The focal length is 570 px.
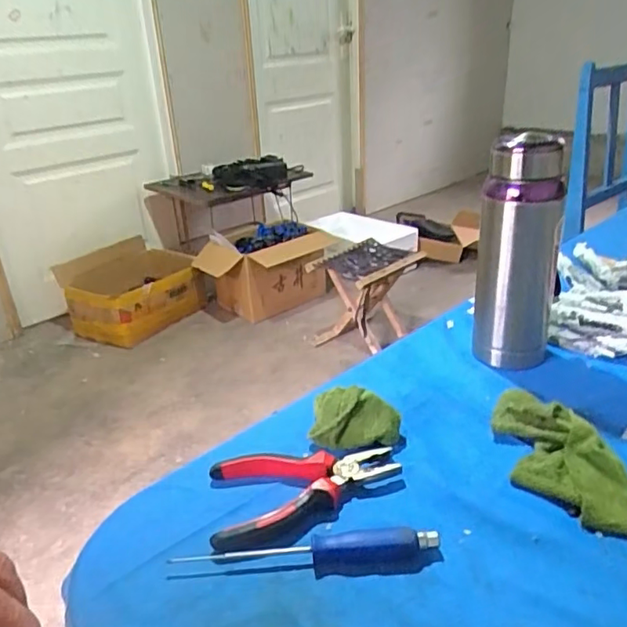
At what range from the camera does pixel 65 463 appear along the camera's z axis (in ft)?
4.936

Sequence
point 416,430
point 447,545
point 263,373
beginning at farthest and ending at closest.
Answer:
point 263,373 > point 416,430 > point 447,545

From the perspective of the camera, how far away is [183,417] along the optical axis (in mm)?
1651

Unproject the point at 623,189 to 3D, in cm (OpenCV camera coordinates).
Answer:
(91.4, -36.6, 169.3)

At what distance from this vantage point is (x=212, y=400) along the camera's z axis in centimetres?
175.4

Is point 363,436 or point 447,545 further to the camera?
point 363,436

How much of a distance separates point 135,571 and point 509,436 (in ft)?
1.085

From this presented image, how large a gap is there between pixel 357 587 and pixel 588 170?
150.0 cm

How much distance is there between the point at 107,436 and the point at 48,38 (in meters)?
1.566

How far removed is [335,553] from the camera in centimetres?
41.0

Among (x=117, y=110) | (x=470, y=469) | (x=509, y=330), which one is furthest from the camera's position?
(x=117, y=110)

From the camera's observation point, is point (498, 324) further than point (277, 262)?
No

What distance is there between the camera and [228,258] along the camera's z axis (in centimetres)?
217.0

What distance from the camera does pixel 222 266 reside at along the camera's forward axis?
2151 millimetres

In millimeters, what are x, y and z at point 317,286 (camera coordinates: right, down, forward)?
(17, -104, 2211)

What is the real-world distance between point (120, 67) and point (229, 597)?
2.416 m

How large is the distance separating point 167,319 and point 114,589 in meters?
1.809

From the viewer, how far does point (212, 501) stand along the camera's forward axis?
47.5 cm

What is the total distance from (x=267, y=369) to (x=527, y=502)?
4.828 feet

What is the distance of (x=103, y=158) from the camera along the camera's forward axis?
2.382 metres

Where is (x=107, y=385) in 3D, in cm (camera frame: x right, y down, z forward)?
(-65.1, 22.7, 181.7)

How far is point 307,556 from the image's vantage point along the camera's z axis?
414 millimetres

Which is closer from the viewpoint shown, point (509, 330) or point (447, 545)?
point (447, 545)
